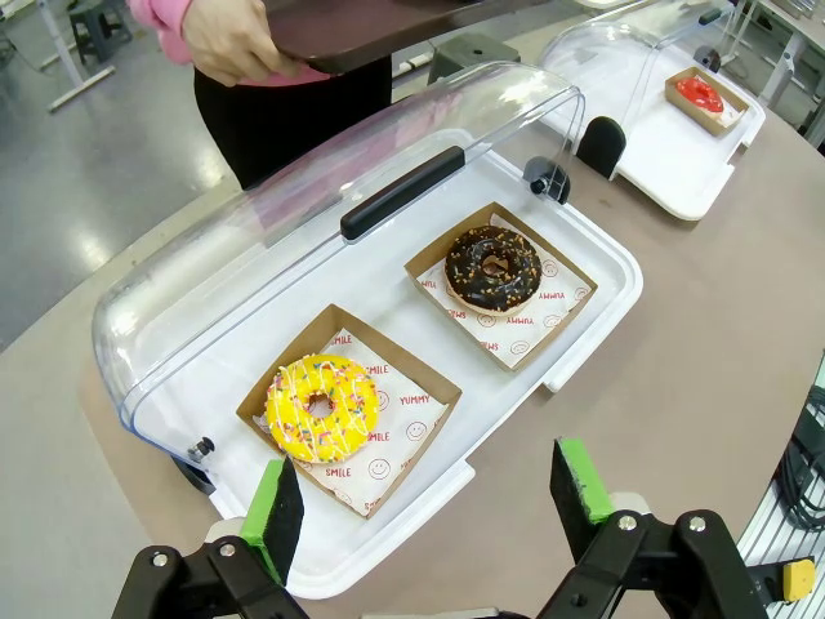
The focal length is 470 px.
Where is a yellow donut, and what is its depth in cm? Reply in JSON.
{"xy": [307, 437], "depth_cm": 35.3}
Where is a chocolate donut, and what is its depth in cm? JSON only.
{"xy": [491, 265], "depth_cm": 43.8}
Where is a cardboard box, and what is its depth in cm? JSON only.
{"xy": [333, 319], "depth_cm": 41.2}
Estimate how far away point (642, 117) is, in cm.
60.2
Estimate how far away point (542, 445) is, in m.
0.390
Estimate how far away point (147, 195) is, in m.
1.734
